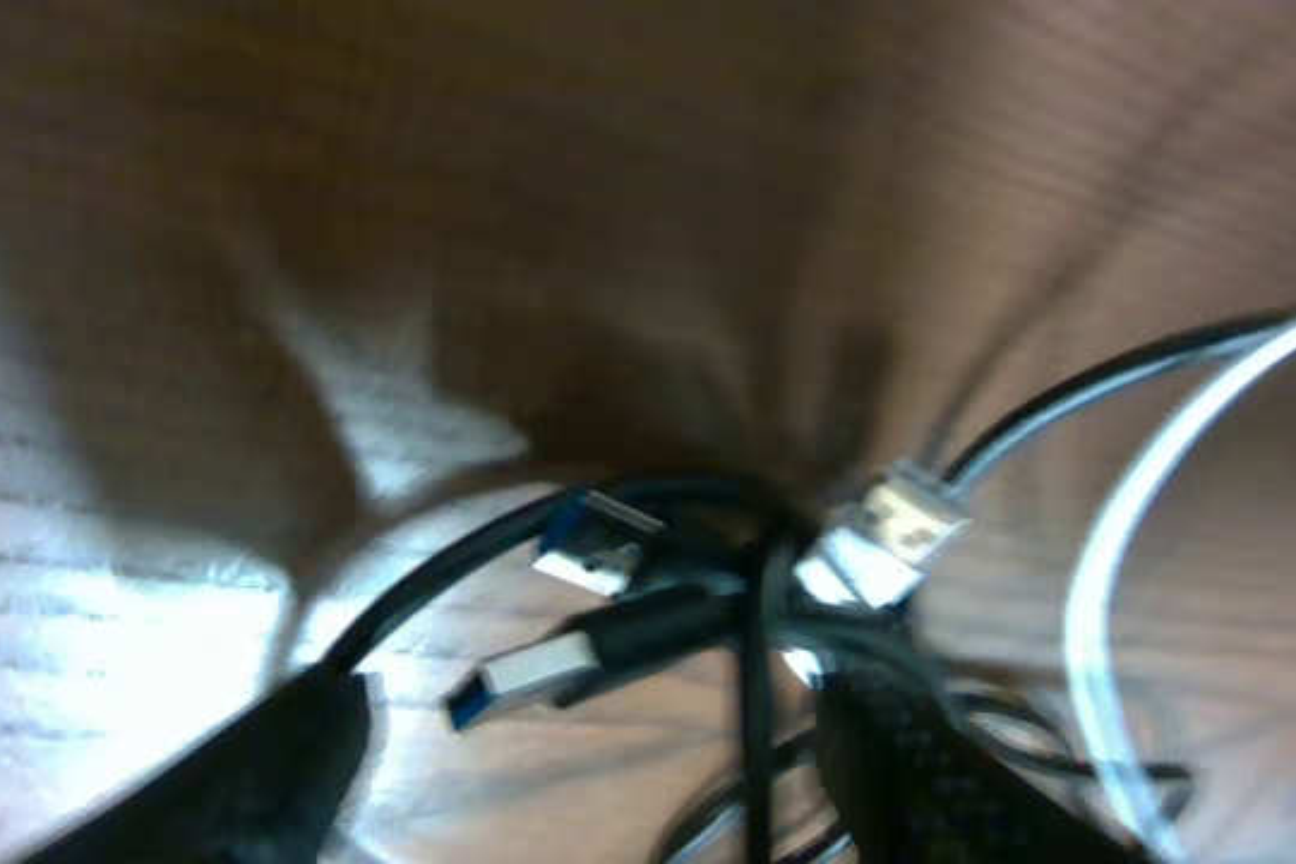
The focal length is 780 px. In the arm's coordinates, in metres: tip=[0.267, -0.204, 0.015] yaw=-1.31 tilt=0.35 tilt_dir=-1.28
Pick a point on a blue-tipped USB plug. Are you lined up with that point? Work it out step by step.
Blue-tipped USB plug: pixel (538, 678)
Where the gripper would land: (565, 671)
Error right in the image ≈ -0.004 m
Error up in the image ≈ 0.000 m
Image right, in the arm's axes = (cos(yaw), sin(yaw)) = (cos(-1.31), sin(-1.31)) = (0.258, -0.966)
Image up, in the arm's axes = (-sin(yaw), cos(yaw)) = (0.966, 0.258)
Move = error right × image right + error up × image up = -0.004 × (0.258, -0.966) + 0.000 × (0.966, 0.258) = (-0.001, 0.004) m
Goal = tip + move = (0.267, -0.204) + (-0.001, 0.004) = (0.266, -0.200) m
Distance to move = √((-0.001)² + 0.004²) = 0.004 m
Lined up (within 0.02 m)? 0.004 < 0.02, so yes
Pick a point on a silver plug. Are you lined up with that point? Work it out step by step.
Silver plug: pixel (886, 531)
Where the gripper would land: (565, 671)
Error right in the image ≈ 0.045 m
Error up in the image ≈ 0.014 m
Image right, in the arm's axes = (cos(yaw), sin(yaw)) = (cos(-1.31), sin(-1.31)) = (0.258, -0.966)
Image up, in the arm's axes = (-sin(yaw), cos(yaw)) = (0.966, 0.258)
Move = error right × image right + error up × image up = 0.045 × (0.258, -0.966) + 0.014 × (0.966, 0.258) = (0.025, -0.040) m
Goal = tip + move = (0.267, -0.204) + (0.025, -0.040) = (0.292, -0.244) m
Distance to move = √(0.025² + (-0.040)²) = 0.047 m
Lined up (within 0.02 m)? 0.047 ≥ 0.02, so no
